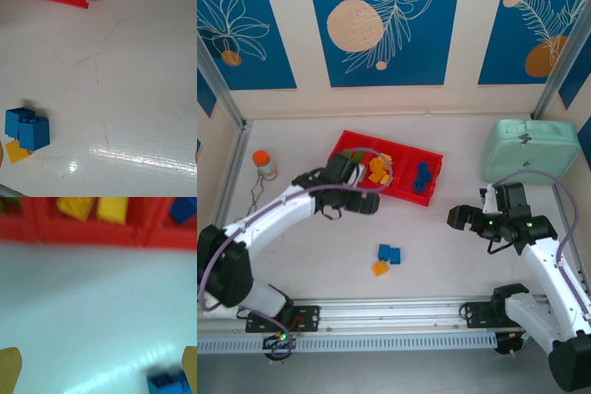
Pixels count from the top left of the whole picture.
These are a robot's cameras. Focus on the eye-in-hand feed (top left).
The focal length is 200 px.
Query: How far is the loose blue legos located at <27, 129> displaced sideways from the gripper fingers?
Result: Close to 10.1 centimetres left.
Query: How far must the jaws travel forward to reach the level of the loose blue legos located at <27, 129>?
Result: Still 14.6 centimetres.
